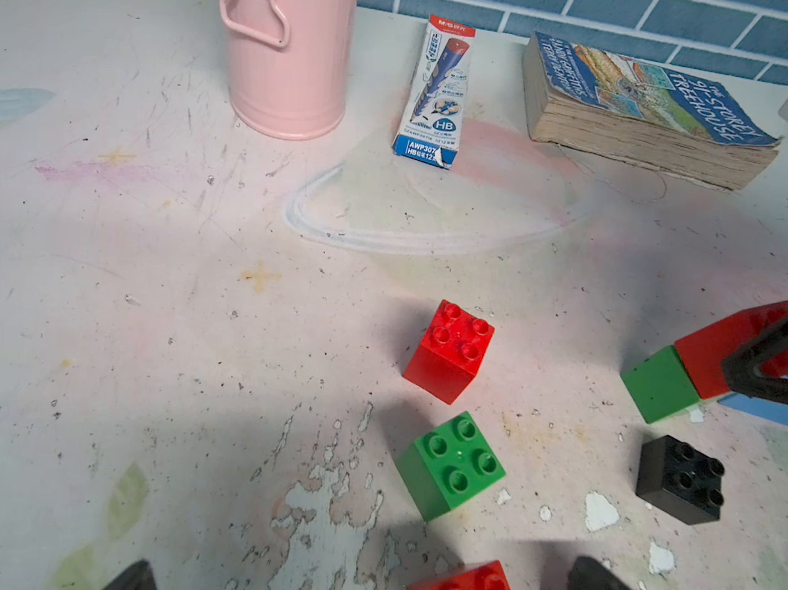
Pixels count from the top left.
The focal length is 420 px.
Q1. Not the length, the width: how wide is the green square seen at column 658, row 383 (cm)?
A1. About 3.6 centimetres

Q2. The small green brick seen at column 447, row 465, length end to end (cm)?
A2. About 4.5 centimetres

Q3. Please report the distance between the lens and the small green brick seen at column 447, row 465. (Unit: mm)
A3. About 187 millimetres

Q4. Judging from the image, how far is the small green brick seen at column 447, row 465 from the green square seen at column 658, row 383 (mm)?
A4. About 149 millimetres

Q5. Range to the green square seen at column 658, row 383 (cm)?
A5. About 24.3 centimetres

